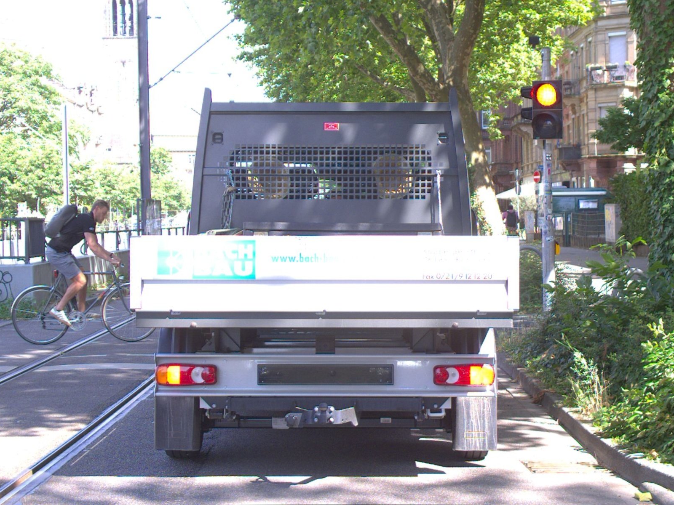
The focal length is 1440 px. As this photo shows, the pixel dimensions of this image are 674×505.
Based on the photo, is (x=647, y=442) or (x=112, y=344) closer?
(x=647, y=442)

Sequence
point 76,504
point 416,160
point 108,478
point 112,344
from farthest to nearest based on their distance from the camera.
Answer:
1. point 112,344
2. point 416,160
3. point 108,478
4. point 76,504

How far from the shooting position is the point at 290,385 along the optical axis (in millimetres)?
8142

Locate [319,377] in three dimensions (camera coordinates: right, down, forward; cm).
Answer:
(-10, 71, 817)

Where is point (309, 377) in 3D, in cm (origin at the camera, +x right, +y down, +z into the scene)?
(-15, 70, 818)

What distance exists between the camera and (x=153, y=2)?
3685 centimetres

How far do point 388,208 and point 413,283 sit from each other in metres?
2.46

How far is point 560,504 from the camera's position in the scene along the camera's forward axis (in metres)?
7.72

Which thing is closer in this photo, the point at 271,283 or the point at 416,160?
the point at 271,283

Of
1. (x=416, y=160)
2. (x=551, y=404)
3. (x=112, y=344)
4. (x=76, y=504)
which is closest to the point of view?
(x=76, y=504)

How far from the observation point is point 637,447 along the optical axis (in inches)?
343

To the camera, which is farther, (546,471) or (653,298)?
(653,298)

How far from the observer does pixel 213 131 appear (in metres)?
10.1

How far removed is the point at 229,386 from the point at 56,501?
1.15m

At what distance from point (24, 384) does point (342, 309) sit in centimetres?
635

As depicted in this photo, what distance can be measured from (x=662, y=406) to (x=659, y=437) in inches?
13.5

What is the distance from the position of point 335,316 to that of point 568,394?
3963mm

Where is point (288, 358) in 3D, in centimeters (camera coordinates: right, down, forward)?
(-30, 65, 893)

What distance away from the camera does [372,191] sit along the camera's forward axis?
10.1m

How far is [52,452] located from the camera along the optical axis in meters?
9.38

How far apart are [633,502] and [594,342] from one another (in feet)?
15.4

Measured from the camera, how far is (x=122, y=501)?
7.71 meters

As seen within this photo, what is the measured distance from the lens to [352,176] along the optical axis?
10.0m
